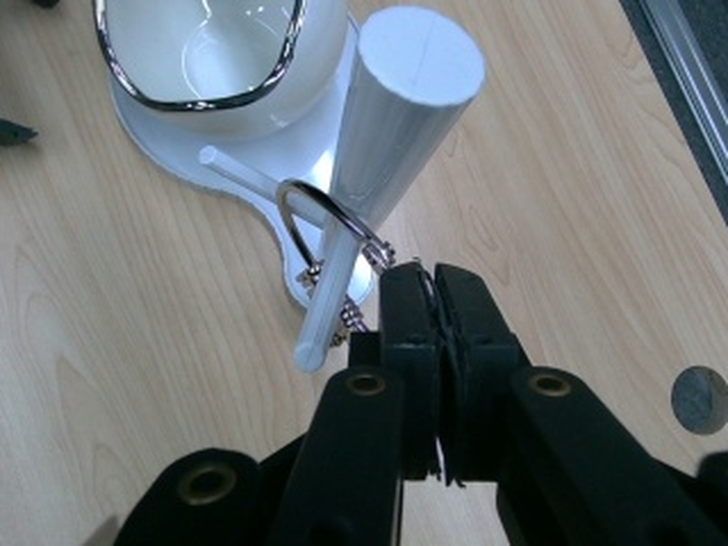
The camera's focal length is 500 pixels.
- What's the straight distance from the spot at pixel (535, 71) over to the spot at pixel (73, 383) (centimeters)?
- 37.7cm
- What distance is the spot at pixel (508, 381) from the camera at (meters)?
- 0.072m
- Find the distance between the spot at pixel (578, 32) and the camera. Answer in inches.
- 14.8in
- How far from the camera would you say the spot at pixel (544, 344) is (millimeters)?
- 338mm
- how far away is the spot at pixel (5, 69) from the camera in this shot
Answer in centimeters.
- 32.3cm
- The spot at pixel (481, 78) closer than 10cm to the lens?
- yep
